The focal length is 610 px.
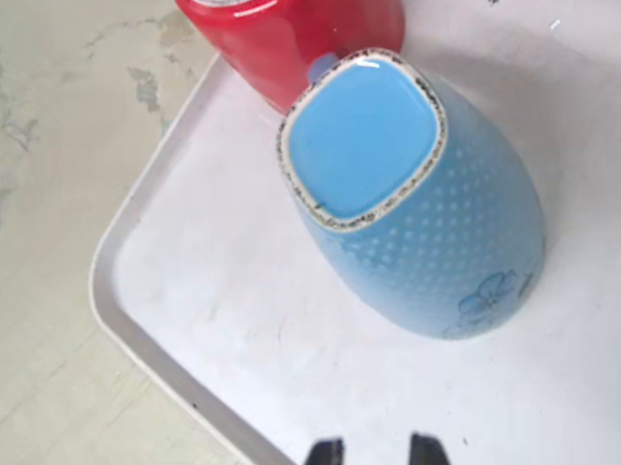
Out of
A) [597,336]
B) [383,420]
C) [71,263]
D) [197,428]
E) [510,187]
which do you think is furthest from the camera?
[71,263]

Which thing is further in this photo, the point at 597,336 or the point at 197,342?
the point at 197,342

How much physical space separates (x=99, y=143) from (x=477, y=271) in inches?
10.42

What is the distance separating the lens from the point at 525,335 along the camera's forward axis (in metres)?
0.245

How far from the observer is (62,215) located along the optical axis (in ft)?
1.256

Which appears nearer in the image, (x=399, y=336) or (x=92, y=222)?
(x=399, y=336)

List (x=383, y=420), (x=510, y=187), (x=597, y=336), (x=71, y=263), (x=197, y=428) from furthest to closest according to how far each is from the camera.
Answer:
(x=71, y=263), (x=197, y=428), (x=383, y=420), (x=597, y=336), (x=510, y=187)

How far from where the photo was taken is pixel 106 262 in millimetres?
347

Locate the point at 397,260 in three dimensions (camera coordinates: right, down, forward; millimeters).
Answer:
(29, 7, 198)

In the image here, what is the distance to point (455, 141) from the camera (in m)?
0.183

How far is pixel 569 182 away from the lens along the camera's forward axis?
0.822 ft

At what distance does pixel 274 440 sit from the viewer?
282mm

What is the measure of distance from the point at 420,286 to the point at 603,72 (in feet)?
0.437

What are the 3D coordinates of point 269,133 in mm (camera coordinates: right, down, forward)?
(-20, -51, 328)

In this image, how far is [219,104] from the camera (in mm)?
349

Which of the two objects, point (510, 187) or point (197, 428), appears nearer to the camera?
point (510, 187)

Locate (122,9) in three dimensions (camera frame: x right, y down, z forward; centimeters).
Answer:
(-12.6, -14.3, 41.7)

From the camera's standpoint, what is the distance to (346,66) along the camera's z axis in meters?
0.207

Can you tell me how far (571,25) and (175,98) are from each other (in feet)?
0.750

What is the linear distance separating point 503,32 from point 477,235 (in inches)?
5.12

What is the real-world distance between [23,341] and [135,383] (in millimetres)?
85

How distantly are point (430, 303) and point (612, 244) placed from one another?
83mm

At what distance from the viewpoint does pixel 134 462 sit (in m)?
0.313
